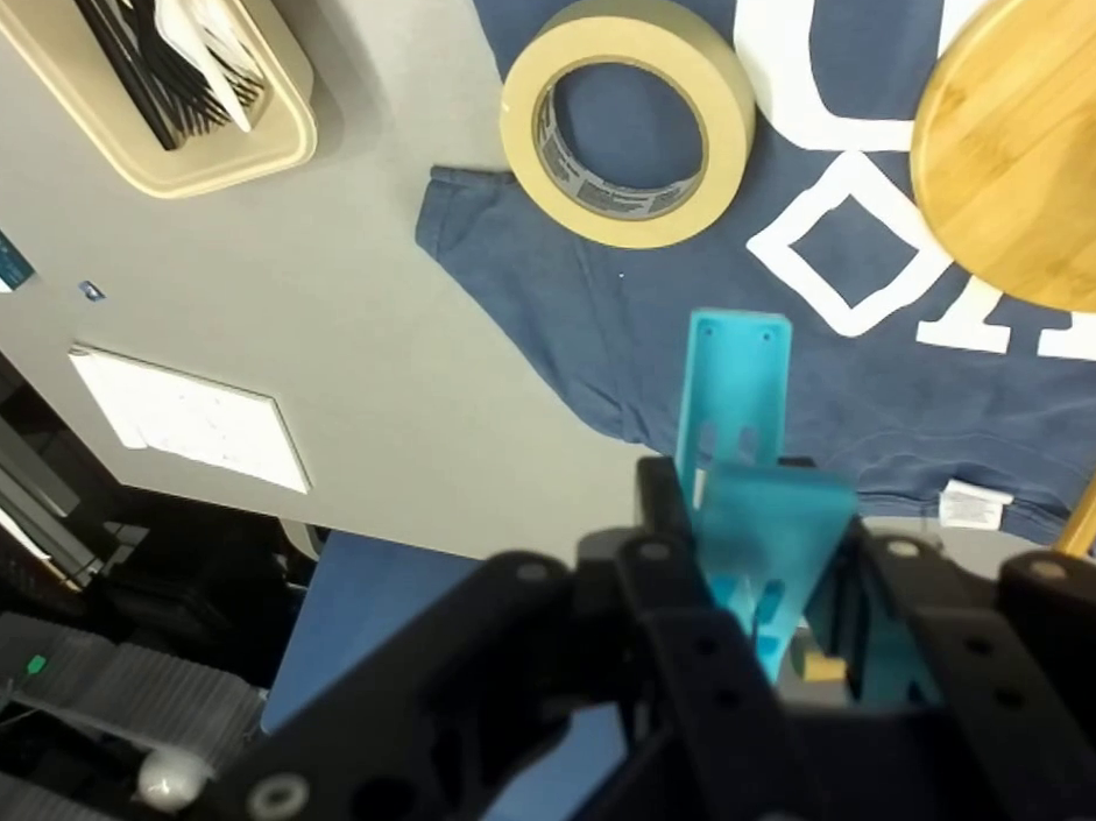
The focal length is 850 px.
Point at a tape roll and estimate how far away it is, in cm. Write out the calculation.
Location: (620, 35)
Opposite edges: (535, 37), (727, 206)
Size in the image = √((727 - 535)² + (206 - 37)²) = 256 px
Actual size ≈ 11.1 cm
Depth = focal length × actual size / size in the image = 850 × 11.1 / 256 = 36.9 cm
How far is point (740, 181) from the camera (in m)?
0.376
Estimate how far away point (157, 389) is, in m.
0.768
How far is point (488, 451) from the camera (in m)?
0.666
